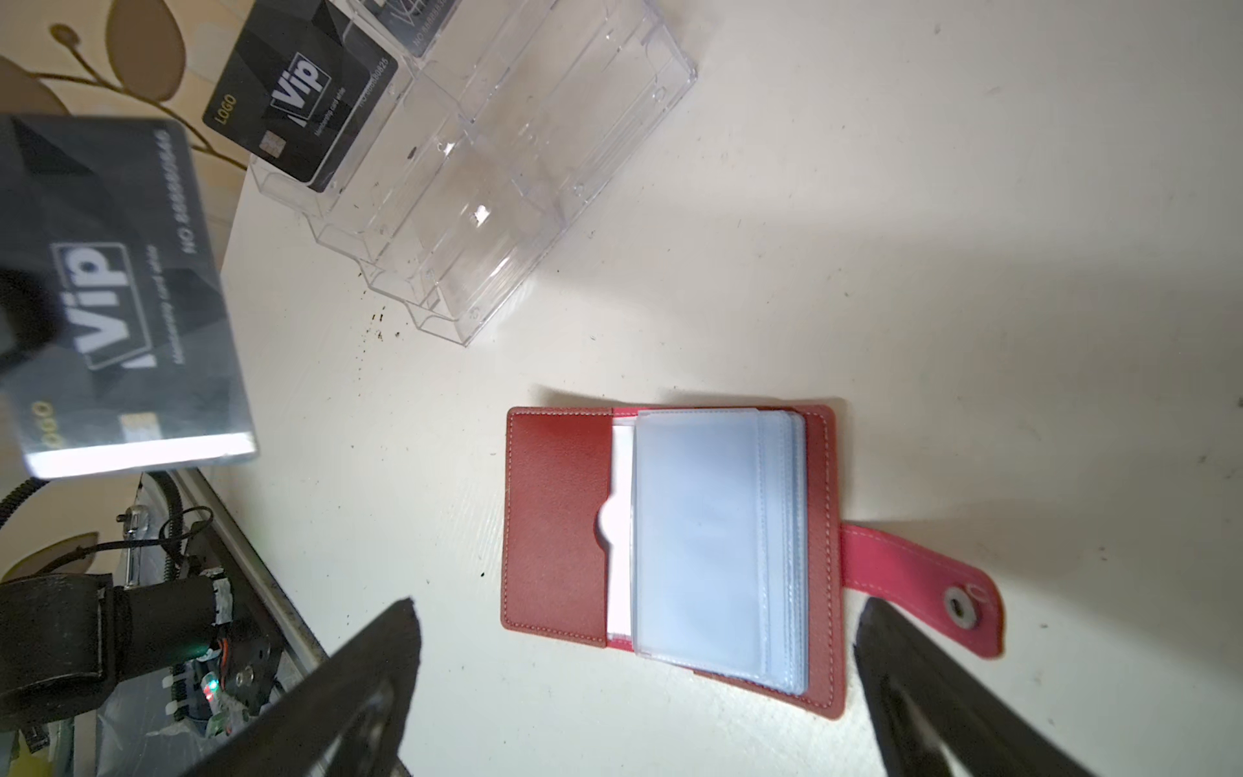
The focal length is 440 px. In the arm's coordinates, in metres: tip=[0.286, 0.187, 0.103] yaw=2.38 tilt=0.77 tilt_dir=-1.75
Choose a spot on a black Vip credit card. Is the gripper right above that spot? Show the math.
Black Vip credit card: at (308, 74)
Spot straight below the gripper: (737, 555)
Gap right in the image ≈ -0.193 m
Gap up in the image ≈ 0.214 m
Image right, in the arm's axes = (cos(yaw), sin(yaw)) = (cos(2.38), sin(2.38)) = (-0.724, 0.690)
Image up, in the arm's axes = (-sin(yaw), cos(yaw)) = (-0.690, -0.724)
Move = gap right × image right + gap up × image up = -0.193 × (-0.724, 0.690) + 0.214 × (-0.690, -0.724) = (-0.008, -0.288) m
New position = tip + move = (0.286, 0.187) + (-0.008, -0.288) = (0.278, -0.101) m
Length of the move = √((-0.008)² + (-0.288)²) = 0.288 m
Lined up (within 0.02 m)? 0.288 ≥ 0.02, so no
